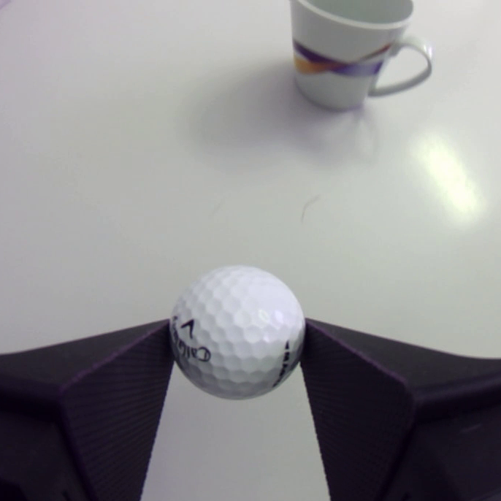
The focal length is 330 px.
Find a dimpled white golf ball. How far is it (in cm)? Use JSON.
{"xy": [238, 331], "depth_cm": 10.7}
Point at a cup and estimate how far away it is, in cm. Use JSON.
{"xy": [350, 51], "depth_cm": 16.4}
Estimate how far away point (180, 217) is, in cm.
23.4
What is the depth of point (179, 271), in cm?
22.5
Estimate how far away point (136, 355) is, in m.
0.090
